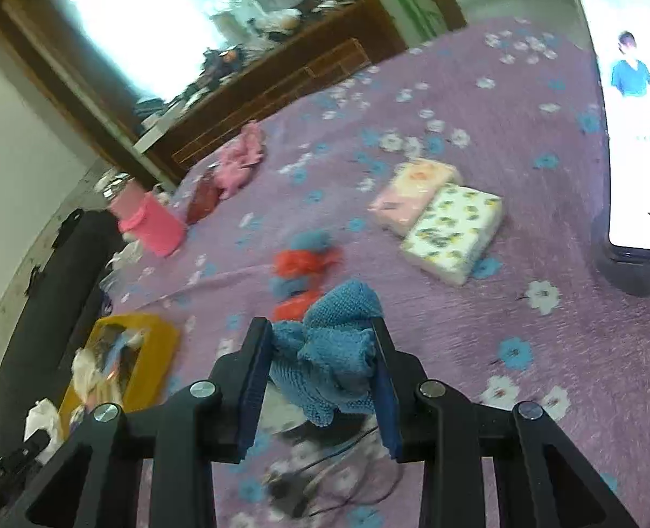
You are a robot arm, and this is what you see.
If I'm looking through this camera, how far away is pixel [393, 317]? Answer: 25.3 centimetres
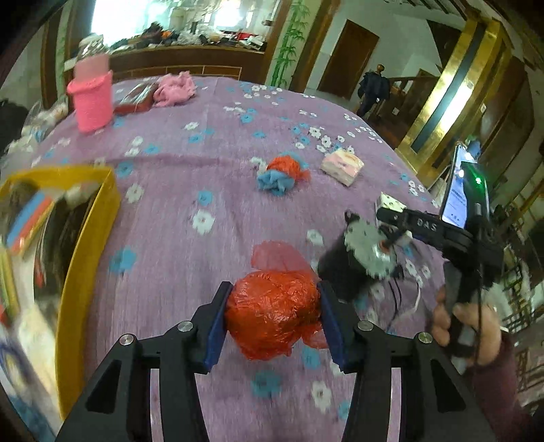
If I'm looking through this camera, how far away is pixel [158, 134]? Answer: 26.1 centimetres
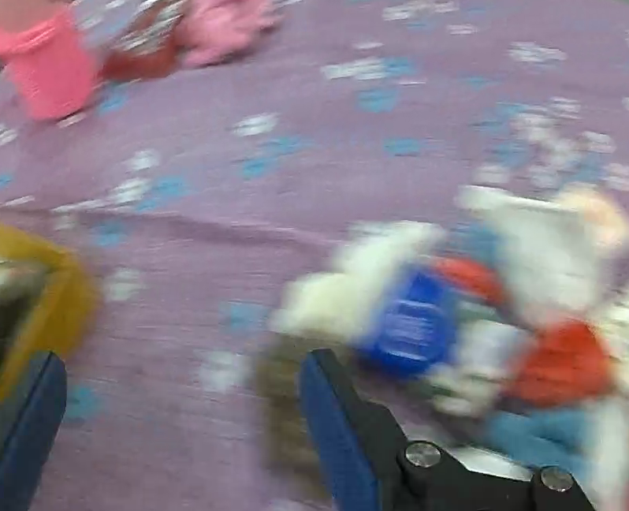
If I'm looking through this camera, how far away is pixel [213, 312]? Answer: 28.9 centimetres
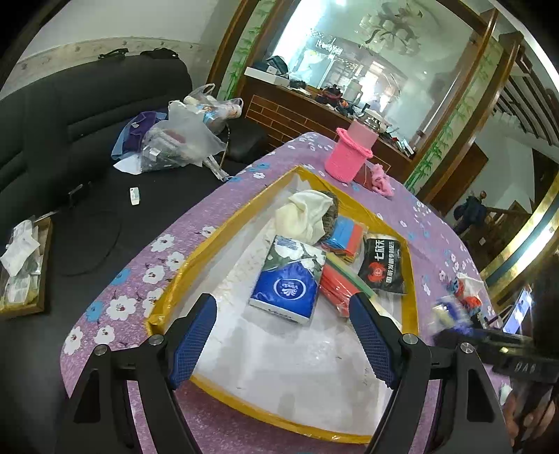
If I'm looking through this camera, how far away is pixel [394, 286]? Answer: 25.5 centimetres
